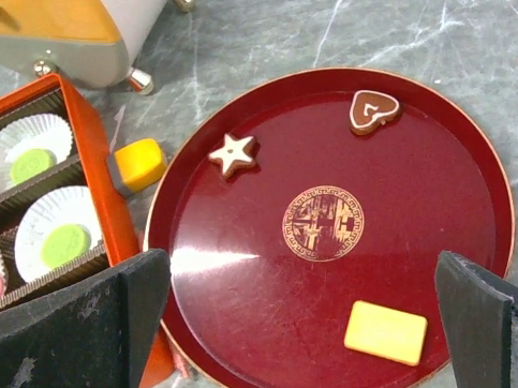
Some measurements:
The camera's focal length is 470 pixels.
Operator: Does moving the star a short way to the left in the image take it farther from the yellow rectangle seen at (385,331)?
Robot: yes
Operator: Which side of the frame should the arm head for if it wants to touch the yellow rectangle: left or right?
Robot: right
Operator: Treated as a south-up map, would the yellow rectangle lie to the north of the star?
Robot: yes
